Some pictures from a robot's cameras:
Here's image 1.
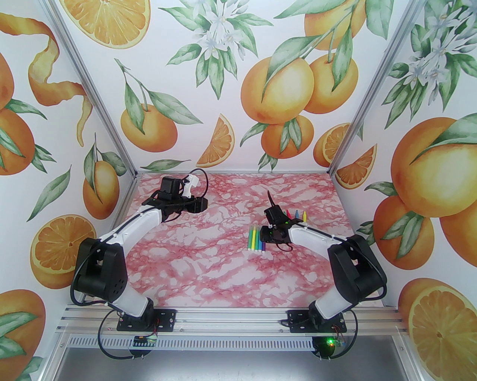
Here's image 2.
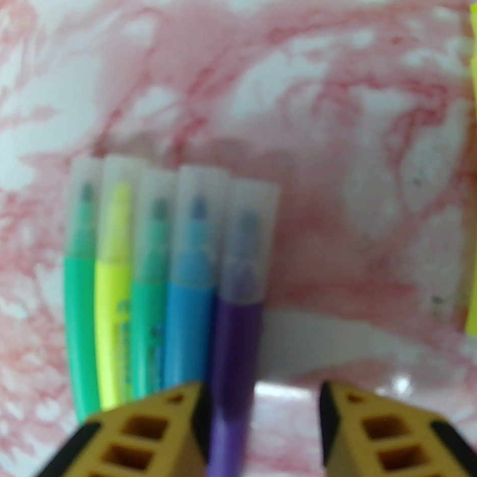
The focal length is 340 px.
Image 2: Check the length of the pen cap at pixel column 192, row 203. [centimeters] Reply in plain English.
The overall length of the pen cap at pixel column 192, row 203 works out to 3.7 centimeters.
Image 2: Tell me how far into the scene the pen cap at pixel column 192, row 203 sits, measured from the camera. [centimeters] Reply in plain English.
The pen cap at pixel column 192, row 203 sits 10.1 centimeters from the camera.
